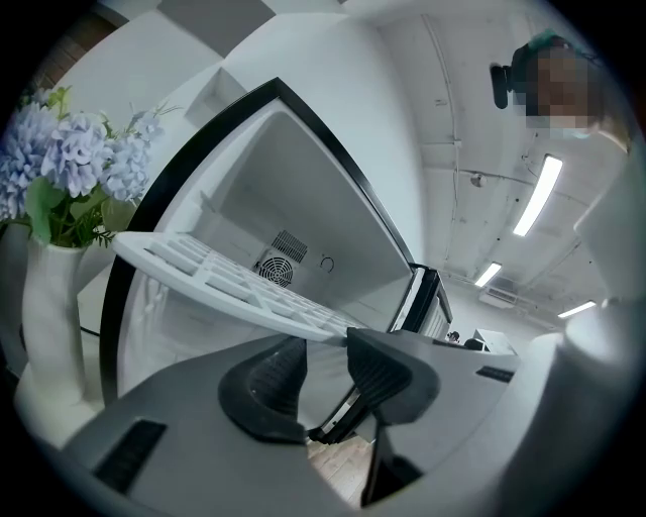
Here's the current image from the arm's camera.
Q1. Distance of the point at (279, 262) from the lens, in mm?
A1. 331

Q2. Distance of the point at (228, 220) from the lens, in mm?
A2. 265

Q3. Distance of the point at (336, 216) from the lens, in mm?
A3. 244

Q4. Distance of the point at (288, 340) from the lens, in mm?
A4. 76

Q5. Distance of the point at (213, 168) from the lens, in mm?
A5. 94

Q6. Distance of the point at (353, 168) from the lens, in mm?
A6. 161

